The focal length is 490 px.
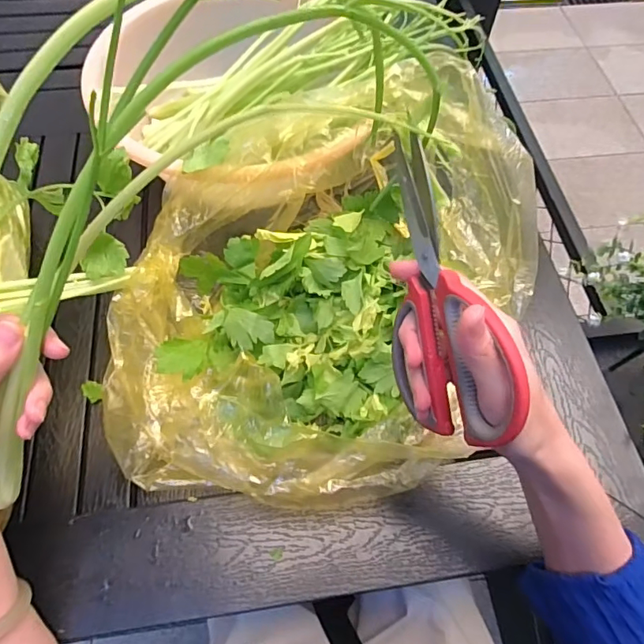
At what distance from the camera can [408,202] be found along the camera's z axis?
28.5cm

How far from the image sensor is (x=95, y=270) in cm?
41.6

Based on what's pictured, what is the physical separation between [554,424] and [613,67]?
2.18m

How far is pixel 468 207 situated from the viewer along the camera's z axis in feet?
1.33

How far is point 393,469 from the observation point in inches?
14.75

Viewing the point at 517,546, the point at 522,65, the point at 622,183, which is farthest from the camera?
the point at 522,65

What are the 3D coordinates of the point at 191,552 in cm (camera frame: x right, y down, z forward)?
(-10.5, 18.6, 39.2)

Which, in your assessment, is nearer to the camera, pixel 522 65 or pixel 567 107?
pixel 567 107

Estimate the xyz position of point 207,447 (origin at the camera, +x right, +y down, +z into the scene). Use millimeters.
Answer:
(-85, 93, 359)

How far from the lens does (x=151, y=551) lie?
390 millimetres

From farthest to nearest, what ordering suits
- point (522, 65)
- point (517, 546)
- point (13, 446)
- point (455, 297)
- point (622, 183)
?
point (522, 65)
point (622, 183)
point (517, 546)
point (13, 446)
point (455, 297)

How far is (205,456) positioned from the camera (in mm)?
359

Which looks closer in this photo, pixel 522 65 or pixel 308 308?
pixel 308 308

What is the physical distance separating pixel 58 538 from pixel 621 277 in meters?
0.64

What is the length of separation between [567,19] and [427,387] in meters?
2.39

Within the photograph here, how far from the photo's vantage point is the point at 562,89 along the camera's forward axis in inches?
69.79

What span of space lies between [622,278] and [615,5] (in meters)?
2.15

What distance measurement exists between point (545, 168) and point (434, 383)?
710 millimetres

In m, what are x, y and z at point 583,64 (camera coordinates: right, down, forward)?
(1.018, -1.003, 1.893)

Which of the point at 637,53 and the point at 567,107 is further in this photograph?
the point at 637,53

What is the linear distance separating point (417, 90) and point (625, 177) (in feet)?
5.10

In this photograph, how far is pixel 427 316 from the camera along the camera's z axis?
288 mm

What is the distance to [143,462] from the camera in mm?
398
